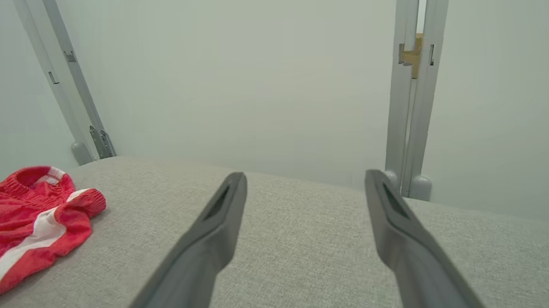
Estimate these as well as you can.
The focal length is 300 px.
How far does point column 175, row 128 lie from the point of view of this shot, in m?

~0.899 m

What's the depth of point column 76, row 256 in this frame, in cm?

~31.0 cm

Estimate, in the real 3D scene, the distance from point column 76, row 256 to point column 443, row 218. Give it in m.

~0.385 m

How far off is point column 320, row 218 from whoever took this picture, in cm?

~32.1 cm

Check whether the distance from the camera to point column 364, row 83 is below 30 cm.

nope

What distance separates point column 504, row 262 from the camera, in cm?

~24.1 cm

